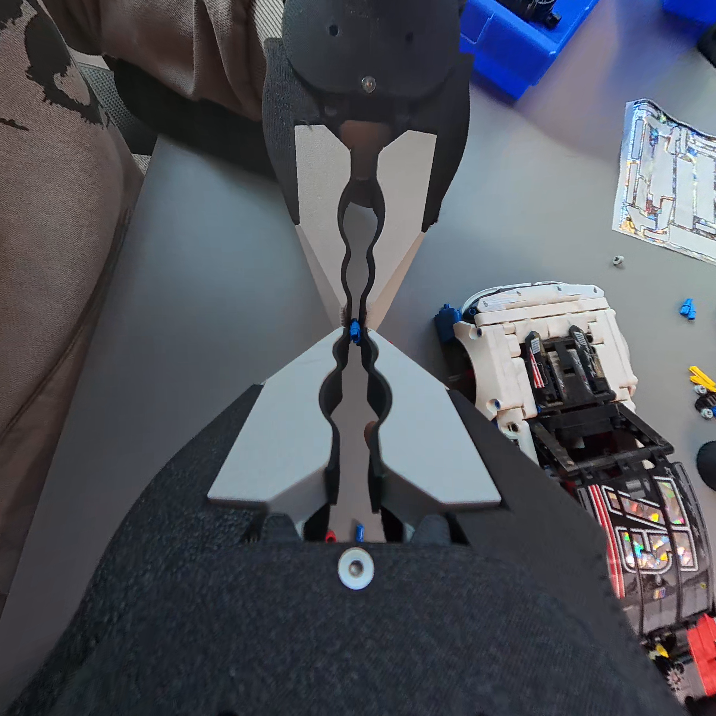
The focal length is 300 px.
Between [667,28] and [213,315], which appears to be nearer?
[213,315]

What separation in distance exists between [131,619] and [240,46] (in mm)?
293

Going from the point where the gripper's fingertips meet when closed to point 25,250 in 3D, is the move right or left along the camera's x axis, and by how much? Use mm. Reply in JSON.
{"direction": "left", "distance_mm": 178}

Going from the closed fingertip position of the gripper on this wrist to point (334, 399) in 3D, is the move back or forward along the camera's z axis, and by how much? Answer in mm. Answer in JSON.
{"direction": "back", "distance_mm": 47}

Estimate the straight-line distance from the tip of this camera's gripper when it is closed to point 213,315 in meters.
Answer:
0.13

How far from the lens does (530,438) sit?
0.18 m

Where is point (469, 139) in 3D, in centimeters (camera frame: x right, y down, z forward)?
(10.6, -20.8, 28.5)

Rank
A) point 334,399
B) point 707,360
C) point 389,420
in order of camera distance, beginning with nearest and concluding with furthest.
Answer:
1. point 389,420
2. point 334,399
3. point 707,360

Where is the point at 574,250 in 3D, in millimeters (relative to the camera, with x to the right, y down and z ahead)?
(199, -99, 277)

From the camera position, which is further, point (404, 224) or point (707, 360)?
point (707, 360)

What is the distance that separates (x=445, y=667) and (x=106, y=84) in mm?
416

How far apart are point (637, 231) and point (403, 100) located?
29.8cm

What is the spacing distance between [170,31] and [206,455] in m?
0.30

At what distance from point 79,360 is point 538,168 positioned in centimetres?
41.7

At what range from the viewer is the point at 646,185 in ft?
0.99

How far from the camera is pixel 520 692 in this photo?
0.04m

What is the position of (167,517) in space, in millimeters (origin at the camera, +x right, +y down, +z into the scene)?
(-38, 32, 60)

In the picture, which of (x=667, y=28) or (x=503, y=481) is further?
(x=667, y=28)

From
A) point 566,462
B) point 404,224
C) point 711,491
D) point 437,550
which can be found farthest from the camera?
point 711,491

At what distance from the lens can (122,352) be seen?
208mm

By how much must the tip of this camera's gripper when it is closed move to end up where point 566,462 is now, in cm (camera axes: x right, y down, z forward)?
(11.7, 7.3, 1.6)

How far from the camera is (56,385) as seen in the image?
0.640ft

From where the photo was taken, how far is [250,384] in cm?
21.6

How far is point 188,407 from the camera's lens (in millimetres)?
207

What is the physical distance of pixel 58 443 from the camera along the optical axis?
19.2 cm

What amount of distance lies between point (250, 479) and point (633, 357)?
0.33 metres

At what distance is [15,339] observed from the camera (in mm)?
161
